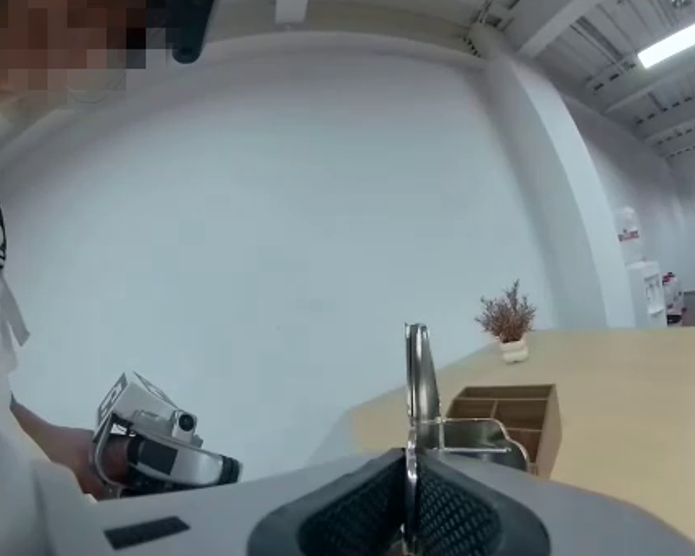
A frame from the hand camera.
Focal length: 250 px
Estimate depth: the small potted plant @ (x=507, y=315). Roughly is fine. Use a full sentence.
The camera is separated from the small potted plant @ (x=507, y=315) by 67 cm.
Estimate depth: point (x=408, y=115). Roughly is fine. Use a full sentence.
The camera is separated from point (x=408, y=115) by 116 cm.
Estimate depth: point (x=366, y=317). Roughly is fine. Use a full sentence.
The camera is separated from point (x=366, y=317) by 93 cm.
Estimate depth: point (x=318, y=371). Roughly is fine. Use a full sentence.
The camera is separated from point (x=318, y=371) by 87 cm.
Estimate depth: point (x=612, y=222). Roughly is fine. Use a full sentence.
The camera is separated from point (x=612, y=222) by 101 cm.
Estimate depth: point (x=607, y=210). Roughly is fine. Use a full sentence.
The camera is separated from point (x=607, y=210) by 102 cm.
